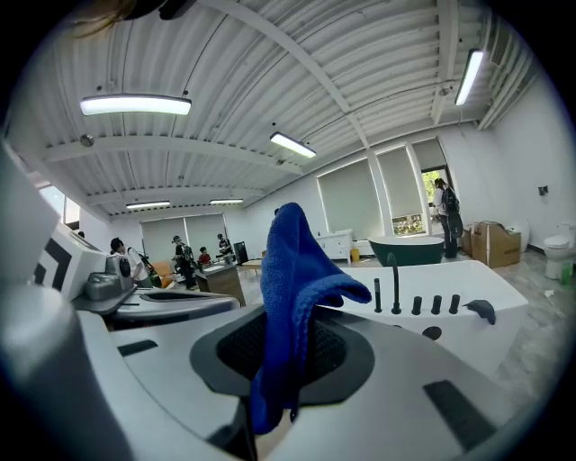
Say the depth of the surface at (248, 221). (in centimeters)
548.5 cm

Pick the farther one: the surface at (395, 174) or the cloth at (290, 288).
the surface at (395, 174)

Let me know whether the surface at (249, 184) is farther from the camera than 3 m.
yes

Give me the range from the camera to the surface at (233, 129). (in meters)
1.798 m

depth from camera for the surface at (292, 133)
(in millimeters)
2227 mm

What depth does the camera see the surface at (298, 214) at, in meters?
0.113 m

